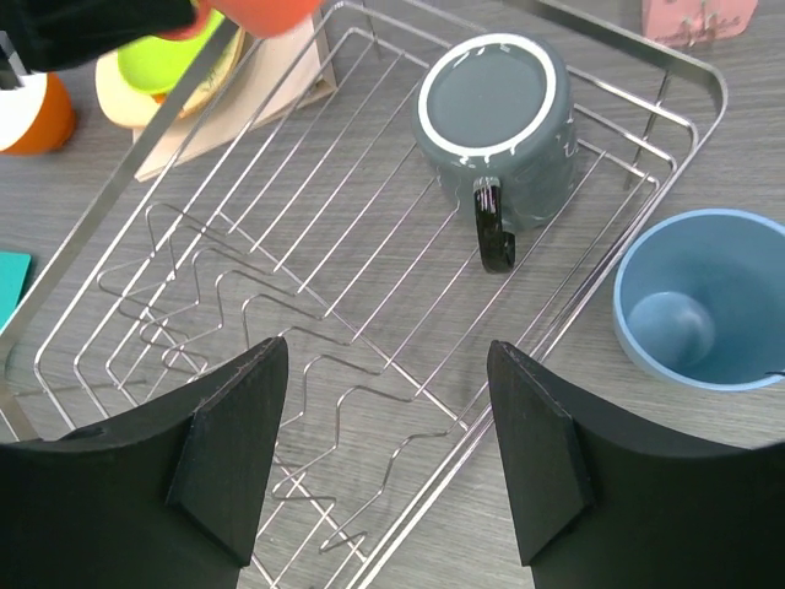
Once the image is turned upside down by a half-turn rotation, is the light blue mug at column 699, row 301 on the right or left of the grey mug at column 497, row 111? Left.
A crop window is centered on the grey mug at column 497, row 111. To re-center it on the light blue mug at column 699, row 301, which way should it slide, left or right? Right.
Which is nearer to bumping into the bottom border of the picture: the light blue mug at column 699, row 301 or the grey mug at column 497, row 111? The light blue mug.
